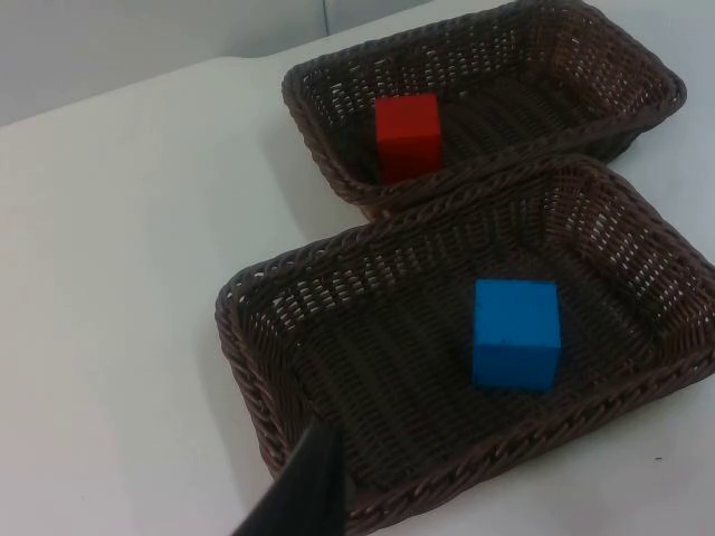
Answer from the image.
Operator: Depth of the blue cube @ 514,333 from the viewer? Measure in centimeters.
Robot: It's about 40.6 centimeters away.
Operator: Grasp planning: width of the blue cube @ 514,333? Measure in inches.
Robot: Approximately 2.0 inches.
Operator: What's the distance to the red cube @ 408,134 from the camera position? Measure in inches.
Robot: 20.7 inches from the camera.
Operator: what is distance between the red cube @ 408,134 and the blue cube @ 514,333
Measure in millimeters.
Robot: My estimate is 194 millimeters.
